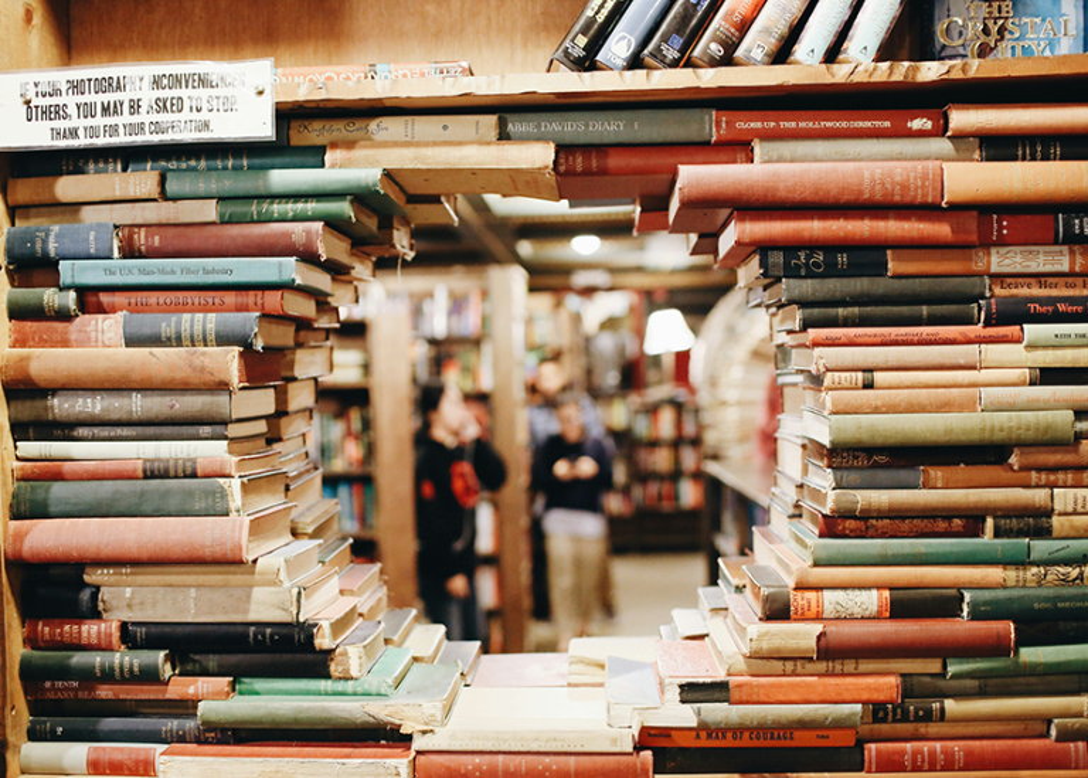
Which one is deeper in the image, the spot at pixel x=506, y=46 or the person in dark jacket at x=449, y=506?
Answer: person in dark jacket at x=449, y=506
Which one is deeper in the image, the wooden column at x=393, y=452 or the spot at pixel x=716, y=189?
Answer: wooden column at x=393, y=452
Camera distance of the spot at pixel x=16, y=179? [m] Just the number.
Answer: 1.783
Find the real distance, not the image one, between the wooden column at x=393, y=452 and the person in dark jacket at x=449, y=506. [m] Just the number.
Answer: 0.465
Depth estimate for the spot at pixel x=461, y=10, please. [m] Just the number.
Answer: 1.923
